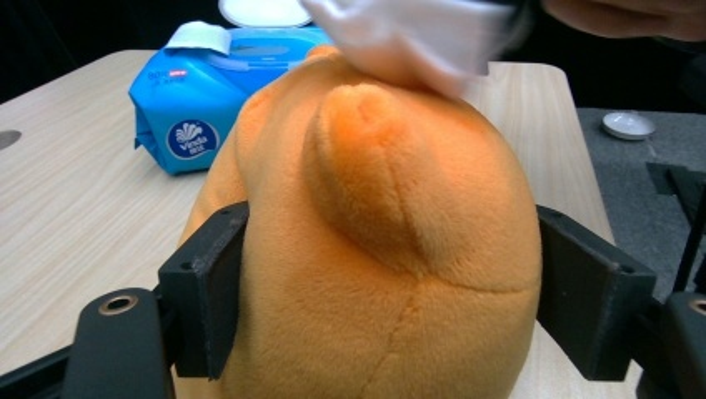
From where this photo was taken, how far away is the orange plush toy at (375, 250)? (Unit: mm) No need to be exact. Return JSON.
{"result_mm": 66}
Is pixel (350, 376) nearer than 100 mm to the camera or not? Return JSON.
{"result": true}
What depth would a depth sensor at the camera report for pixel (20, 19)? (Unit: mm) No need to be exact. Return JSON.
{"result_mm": 1494}
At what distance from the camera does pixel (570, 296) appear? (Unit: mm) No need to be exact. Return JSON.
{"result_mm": 77}
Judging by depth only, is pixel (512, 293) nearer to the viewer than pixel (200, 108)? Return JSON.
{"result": true}
